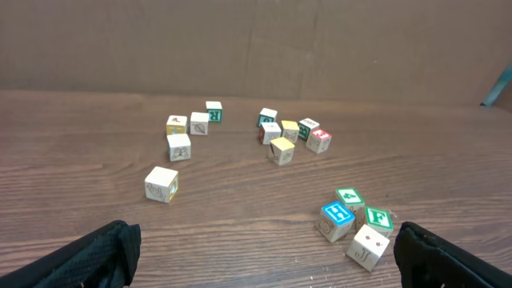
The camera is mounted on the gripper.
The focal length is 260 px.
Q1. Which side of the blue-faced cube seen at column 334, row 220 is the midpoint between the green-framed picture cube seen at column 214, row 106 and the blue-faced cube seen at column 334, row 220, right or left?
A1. left

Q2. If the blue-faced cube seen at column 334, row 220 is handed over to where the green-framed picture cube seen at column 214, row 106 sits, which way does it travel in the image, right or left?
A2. left

